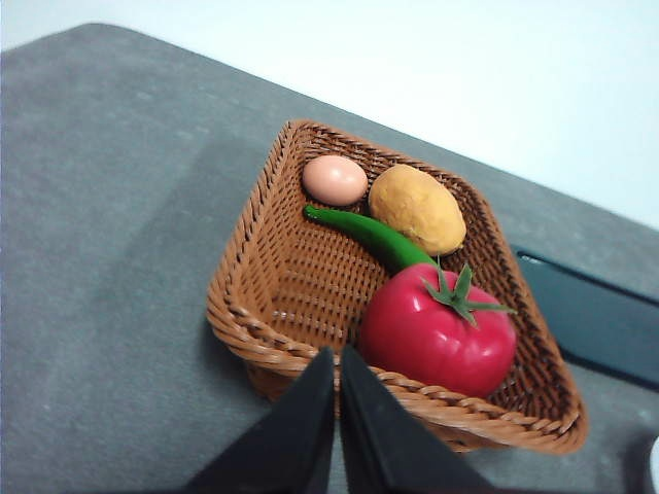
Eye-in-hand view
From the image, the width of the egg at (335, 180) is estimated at 5.8 cm.
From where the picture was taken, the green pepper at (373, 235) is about 36.5 cm away.
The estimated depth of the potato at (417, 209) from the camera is 37.1 cm.
